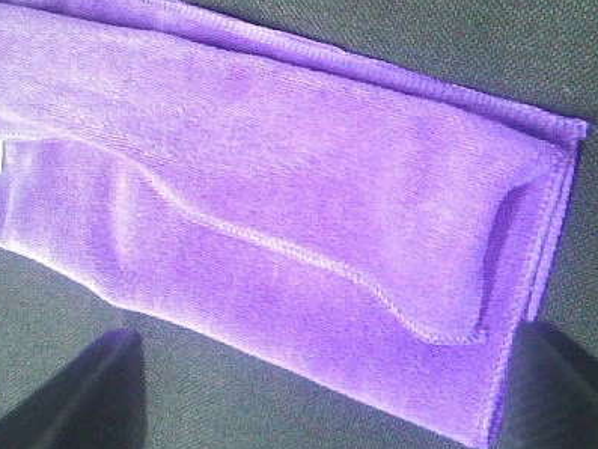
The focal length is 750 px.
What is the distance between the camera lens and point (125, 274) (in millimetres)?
324

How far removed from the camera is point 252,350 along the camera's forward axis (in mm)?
307

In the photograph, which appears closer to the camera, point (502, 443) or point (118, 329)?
point (502, 443)

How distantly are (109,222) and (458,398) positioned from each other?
160 mm

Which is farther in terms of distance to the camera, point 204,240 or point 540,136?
point 204,240

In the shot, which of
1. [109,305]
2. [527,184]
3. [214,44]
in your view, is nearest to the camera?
[527,184]

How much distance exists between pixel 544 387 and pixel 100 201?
0.255 m

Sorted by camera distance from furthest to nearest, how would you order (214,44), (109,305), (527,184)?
(109,305) > (214,44) > (527,184)

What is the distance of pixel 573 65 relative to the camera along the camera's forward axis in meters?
0.254

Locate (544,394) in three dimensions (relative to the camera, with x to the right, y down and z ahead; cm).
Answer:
(3.3, 2.3, 10.4)

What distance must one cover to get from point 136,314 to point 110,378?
0.786 ft

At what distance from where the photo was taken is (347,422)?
1.001 feet

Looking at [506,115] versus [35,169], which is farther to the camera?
[35,169]

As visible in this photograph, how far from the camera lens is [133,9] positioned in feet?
1.013

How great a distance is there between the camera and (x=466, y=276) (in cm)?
26.5

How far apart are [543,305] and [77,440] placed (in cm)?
21.0

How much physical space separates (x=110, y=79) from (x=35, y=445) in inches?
9.35

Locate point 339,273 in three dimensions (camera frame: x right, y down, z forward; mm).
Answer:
(16, 19, 288)

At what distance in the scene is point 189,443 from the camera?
33.5 centimetres

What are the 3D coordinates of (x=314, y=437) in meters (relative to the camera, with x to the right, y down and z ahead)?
(0.006, 0.086, 0.312)

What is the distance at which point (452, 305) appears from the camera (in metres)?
0.269

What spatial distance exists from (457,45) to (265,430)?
174 mm

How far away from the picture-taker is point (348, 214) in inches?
11.03
